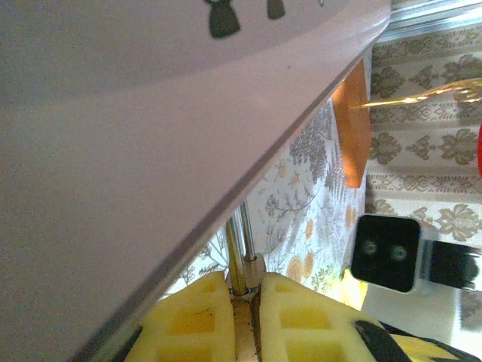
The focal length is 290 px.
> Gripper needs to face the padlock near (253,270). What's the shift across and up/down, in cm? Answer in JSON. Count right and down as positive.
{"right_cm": 0.1, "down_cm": -0.9}
